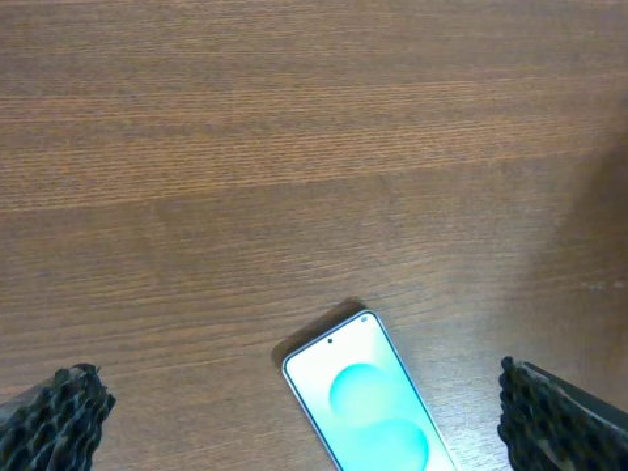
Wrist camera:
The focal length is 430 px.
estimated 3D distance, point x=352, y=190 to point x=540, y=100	6 inches.
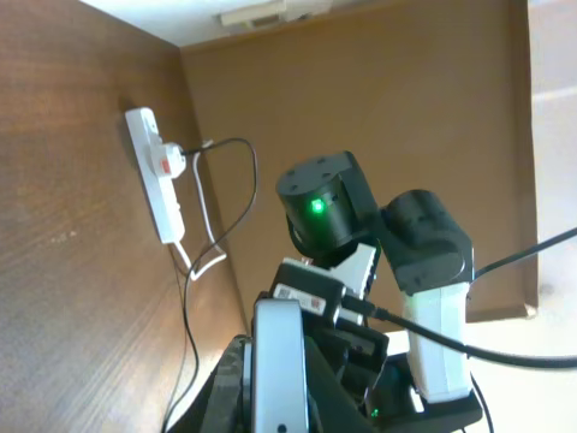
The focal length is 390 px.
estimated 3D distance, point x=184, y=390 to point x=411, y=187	27 inches.
